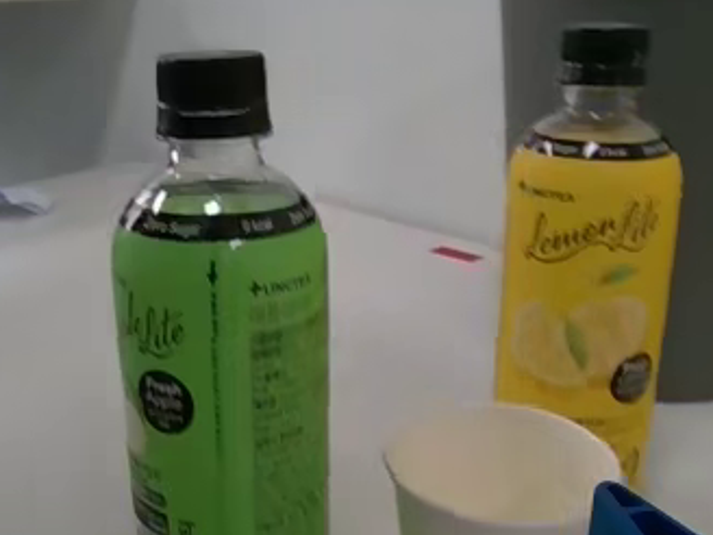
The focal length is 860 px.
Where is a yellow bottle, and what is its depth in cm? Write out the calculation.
Position in the image: (594, 212)
Edge pixels: (507, 239), (673, 259)
Apparent size = √((673 − 507)² + (259 − 239)²) = 167 px
Physical size ≈ 6.0 cm
Depth = focal length × physical size ÷ apparent size = 860 × 6.0 ÷ 167 = 30.9 cm
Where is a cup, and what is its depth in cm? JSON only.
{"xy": [492, 525], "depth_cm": 23.7}
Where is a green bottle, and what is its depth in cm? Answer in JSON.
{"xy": [220, 290], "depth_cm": 22.1}
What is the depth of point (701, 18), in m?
0.383
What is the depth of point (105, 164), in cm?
116.9
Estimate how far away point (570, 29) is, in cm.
30.6
